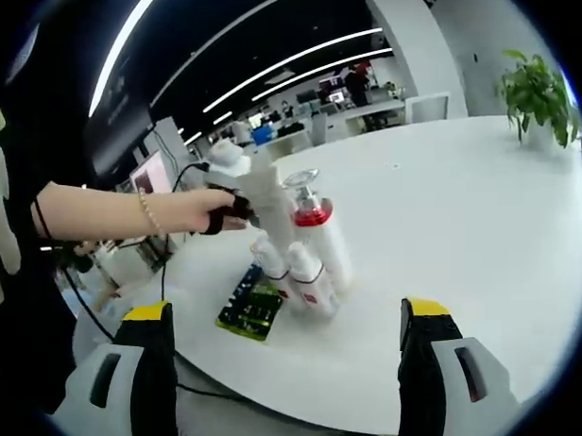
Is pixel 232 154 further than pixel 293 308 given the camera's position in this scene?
Yes

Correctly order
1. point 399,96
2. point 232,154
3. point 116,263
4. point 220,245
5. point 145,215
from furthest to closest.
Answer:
point 399,96
point 116,263
point 220,245
point 232,154
point 145,215

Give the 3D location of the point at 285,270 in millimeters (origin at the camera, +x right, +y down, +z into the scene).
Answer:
(-6, 58, 217)

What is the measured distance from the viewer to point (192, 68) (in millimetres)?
2619

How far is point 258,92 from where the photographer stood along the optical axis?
15.472 ft

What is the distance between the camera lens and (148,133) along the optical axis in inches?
21.35

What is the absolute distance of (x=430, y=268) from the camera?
220 millimetres

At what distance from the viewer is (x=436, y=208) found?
305 millimetres

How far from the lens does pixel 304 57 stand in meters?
3.951

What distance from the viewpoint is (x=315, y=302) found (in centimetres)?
21.2

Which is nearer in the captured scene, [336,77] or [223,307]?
[223,307]

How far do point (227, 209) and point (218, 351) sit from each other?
0.736ft

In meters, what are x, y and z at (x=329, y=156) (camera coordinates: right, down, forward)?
(0.174, -0.279, 0.867)

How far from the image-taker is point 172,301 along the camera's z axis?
39.3cm

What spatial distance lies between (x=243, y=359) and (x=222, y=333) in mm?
69

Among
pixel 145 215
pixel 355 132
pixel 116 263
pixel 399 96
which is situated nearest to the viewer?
pixel 145 215

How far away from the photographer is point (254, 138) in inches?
112.77

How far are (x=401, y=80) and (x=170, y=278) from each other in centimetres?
536.5

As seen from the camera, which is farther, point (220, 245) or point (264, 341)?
point (220, 245)

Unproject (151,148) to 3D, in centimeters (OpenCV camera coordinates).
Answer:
(-316.2, -158.6, 356.8)

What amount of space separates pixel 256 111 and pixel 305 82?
1.602 meters

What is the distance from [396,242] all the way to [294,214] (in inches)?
7.34

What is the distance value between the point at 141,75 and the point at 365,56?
16.021 feet
